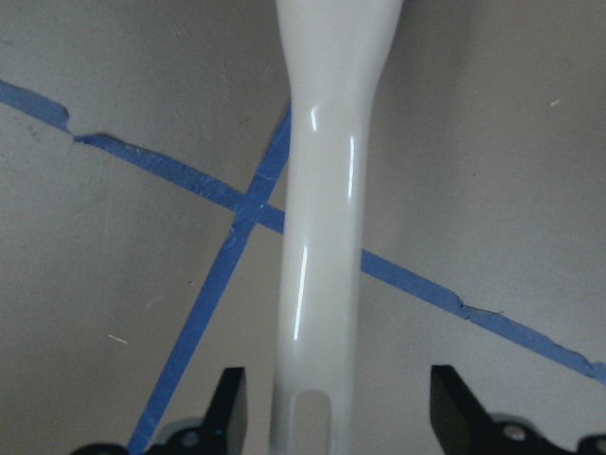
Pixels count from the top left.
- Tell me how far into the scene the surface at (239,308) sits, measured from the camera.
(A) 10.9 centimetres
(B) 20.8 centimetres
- (B) 20.8 centimetres
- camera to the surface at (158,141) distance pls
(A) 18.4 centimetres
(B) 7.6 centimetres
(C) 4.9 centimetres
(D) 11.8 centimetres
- (A) 18.4 centimetres
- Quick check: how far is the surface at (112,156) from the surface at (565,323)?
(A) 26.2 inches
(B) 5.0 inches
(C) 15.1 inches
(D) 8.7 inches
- (D) 8.7 inches
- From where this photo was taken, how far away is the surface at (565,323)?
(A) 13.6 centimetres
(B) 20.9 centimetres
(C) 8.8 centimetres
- (B) 20.9 centimetres
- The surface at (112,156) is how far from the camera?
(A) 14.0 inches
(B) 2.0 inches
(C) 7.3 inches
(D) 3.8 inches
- (C) 7.3 inches
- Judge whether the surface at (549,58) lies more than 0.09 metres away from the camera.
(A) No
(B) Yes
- (B) Yes
